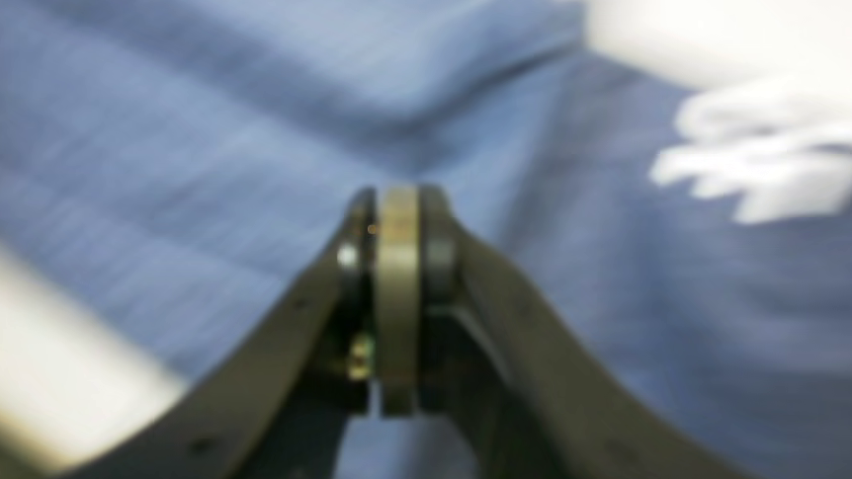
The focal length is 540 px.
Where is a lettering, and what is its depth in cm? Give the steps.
Pixel: (763, 159)
Edge pixels: (737, 222), (798, 85)
Apparent size = sqrt((798 - 737)^2 + (222 - 85)^2) = 150 px
True size ≈ 4.7 cm
Distance = focal length * true size / apparent size = 540 * 4.7 / 150 = 16.9 cm
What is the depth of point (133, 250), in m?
0.193
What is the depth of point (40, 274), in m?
0.197
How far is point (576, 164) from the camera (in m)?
0.179
